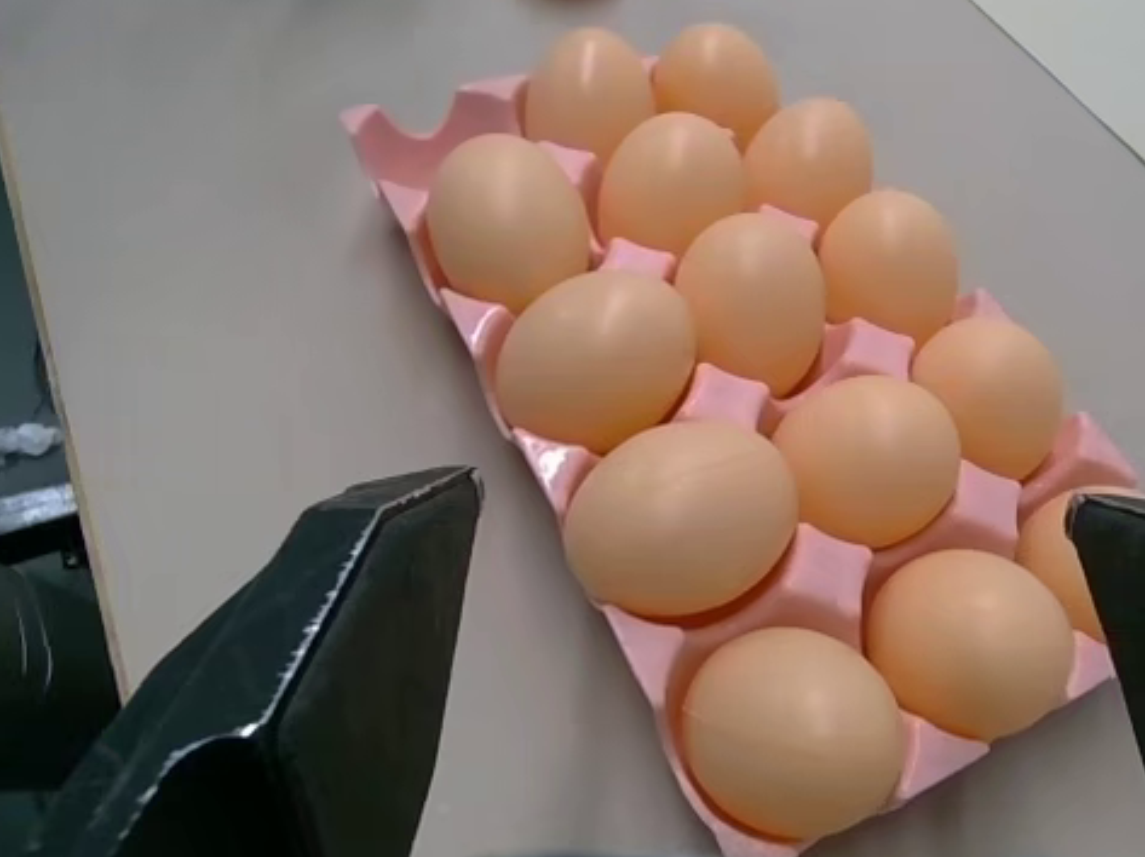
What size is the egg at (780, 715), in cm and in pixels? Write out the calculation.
Actual size ≈ 3.9 cm
Opposite edges: (741, 636), (838, 829)
Size in the image = √((838 − 741)² + (829 − 636)²) = 216 px
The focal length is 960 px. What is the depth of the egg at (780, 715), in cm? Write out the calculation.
Depth = focal length × actual size / size in the image = 960 × 3.9 / 216 = 17.3 cm
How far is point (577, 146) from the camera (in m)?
0.276
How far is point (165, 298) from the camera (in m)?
0.257
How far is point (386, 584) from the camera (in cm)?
7.3
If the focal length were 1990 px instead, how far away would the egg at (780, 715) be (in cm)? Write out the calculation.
Depth = focal length × actual size / size in the image = 1990 × 3.9 / 216 = 35.9 cm
